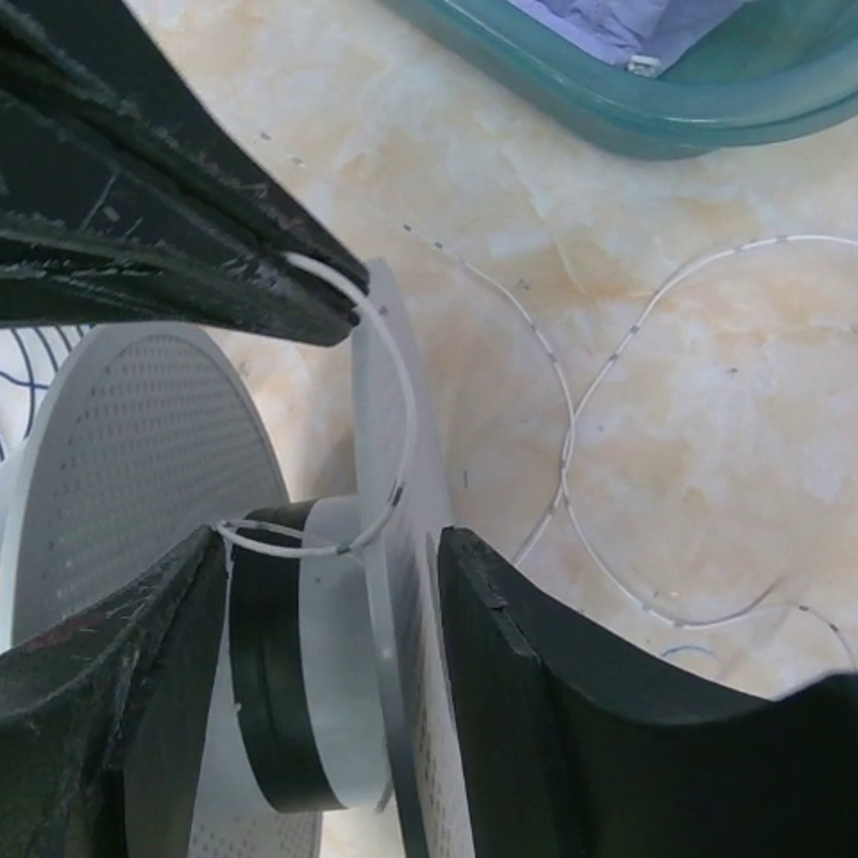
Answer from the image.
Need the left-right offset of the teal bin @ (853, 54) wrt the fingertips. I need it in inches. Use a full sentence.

Relative to the jaws, the side-to-side position of the teal bin @ (853, 54) is 6.0in right.

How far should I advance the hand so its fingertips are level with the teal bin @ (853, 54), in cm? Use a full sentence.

In the pointing direction, the distance still to close between the jaws and the teal bin @ (853, 54) is 15.1cm.

